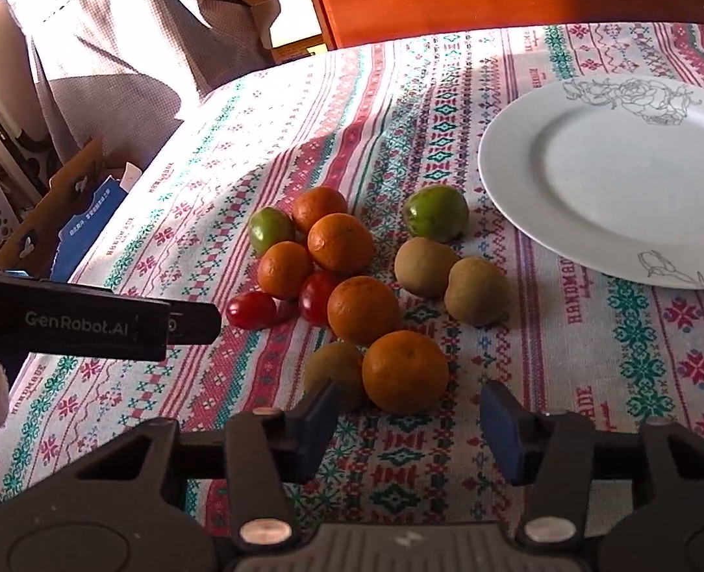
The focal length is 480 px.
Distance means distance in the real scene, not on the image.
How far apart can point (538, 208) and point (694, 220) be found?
3.27 inches

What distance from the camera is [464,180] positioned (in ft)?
0.892

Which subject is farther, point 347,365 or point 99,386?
point 99,386

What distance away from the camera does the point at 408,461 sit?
0.549 feet

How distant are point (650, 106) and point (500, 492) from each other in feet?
0.881

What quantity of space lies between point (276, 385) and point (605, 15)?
1.357ft

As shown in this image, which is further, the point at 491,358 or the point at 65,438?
the point at 65,438

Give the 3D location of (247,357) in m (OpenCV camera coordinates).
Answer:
(-0.051, 0.034, 0.229)

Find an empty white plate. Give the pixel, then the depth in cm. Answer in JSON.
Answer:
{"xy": [647, 184], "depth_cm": 22.2}

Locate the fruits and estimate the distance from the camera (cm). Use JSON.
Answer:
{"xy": [362, 288], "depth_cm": 20.4}

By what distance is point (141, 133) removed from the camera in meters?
0.625

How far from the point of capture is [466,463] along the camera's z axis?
0.160 m

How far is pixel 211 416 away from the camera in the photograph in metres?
0.212

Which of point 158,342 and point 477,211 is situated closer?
point 158,342

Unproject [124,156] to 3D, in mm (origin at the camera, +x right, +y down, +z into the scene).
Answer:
(-341, -187, 644)

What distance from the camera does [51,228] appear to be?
1.873ft

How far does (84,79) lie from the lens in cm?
56.1

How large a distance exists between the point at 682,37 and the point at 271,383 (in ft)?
1.423

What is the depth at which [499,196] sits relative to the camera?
23.1cm
